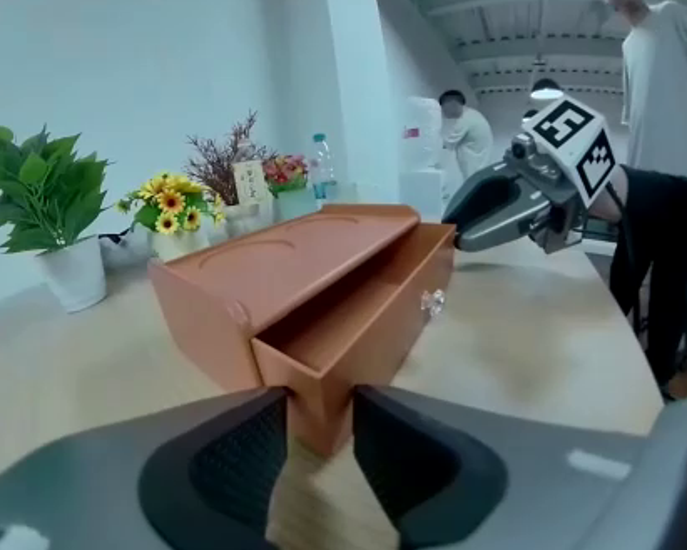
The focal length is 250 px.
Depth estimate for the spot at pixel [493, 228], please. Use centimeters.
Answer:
23 cm.
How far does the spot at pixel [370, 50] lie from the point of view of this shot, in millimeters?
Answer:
1064 mm.
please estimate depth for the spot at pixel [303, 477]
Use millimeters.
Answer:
102 mm.
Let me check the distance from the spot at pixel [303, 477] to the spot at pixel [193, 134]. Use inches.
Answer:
40 in.
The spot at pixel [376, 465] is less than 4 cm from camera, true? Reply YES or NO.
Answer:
NO.
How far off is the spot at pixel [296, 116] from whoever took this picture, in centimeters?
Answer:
106 cm.
